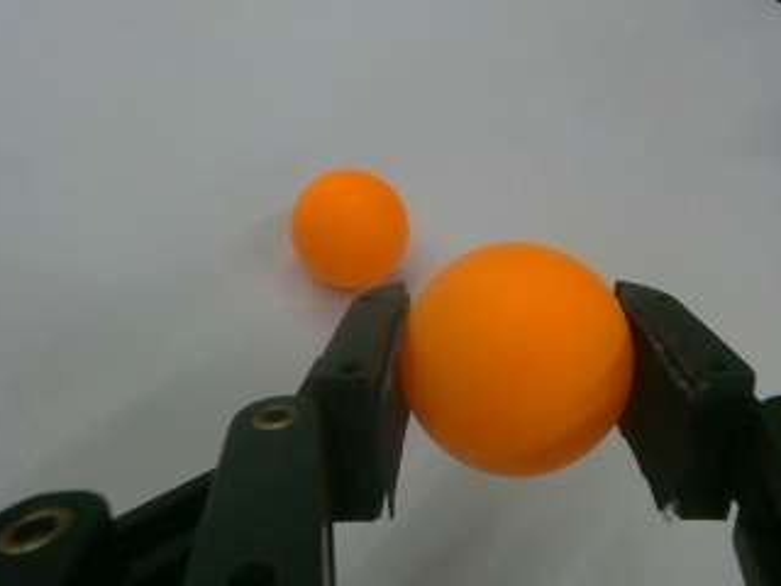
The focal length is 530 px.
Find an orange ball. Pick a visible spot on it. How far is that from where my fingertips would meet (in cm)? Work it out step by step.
Where the fingertips would meet: pixel (504, 328), depth ≈ 11.4 cm
Orange ball: pixel (350, 218), depth ≈ 16.7 cm
Ahead = object depth - fingertip depth = 16.7 - 11.4 = 5.3 cm
Right of the fingertips ≈ -4.4 cm
Down from the fingertips ≈ -3.1 cm
Straight-line distance = sqrt(ahead^2 + right^2 + down^2) = sqrt(5.3^2 + (-4.4)^2 + (-3.1)^2) = 7.6 cm
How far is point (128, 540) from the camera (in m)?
0.060
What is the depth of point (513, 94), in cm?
28.7
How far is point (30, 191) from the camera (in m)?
0.189
